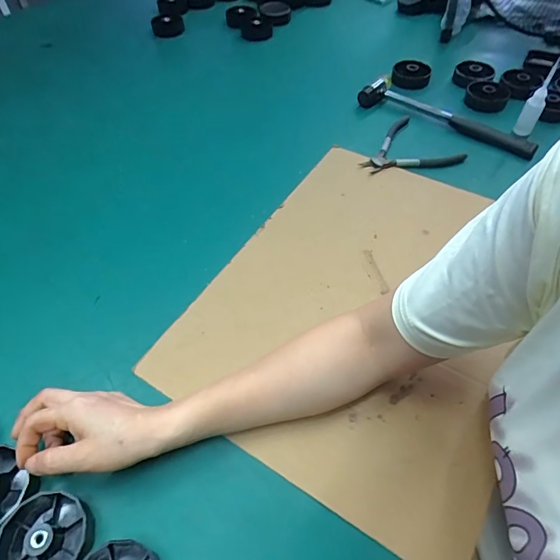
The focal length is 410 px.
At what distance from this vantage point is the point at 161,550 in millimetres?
327

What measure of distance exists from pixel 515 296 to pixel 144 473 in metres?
0.33

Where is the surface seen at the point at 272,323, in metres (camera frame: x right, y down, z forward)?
(-0.008, 0.049, 0.454)

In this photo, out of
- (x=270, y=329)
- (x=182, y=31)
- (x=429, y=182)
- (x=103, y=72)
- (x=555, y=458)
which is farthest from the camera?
(x=103, y=72)

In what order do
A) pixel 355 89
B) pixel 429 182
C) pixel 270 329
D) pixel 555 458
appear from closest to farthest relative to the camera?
1. pixel 555 458
2. pixel 270 329
3. pixel 429 182
4. pixel 355 89

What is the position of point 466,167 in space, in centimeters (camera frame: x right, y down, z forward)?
(26.4, -16.0, 58.1)

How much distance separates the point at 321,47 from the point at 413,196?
0.46m

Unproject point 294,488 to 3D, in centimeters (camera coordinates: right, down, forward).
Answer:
(1.2, 17.9, 35.1)

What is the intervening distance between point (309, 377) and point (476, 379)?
0.573 feet

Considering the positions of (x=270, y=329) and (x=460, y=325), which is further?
(x=270, y=329)

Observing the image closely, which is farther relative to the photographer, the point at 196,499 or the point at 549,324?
the point at 196,499

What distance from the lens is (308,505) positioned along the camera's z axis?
1.126ft

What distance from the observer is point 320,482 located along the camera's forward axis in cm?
35.2

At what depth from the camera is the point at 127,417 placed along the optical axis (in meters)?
0.34

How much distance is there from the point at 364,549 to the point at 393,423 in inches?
4.13

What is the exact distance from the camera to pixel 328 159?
58.8 cm

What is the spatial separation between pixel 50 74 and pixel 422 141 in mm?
761

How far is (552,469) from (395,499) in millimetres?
143

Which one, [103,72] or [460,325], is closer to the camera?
[460,325]

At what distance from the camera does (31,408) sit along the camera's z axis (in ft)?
1.18

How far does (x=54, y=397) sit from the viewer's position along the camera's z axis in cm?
35.7

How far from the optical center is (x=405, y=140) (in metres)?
0.62

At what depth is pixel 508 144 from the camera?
603mm
